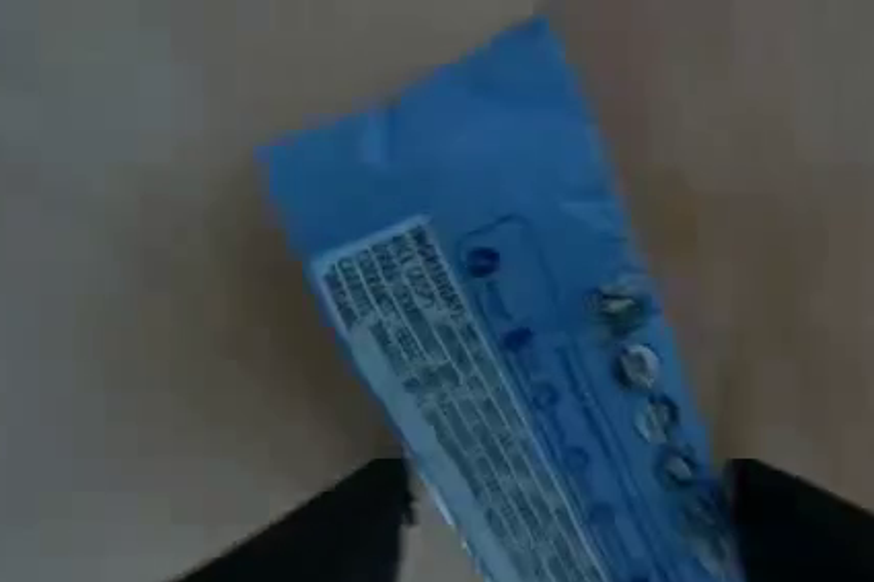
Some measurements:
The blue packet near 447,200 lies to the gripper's left.
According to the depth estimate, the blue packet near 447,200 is 10.2 cm from the camera.
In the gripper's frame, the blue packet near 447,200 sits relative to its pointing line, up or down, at 4.4 cm up.
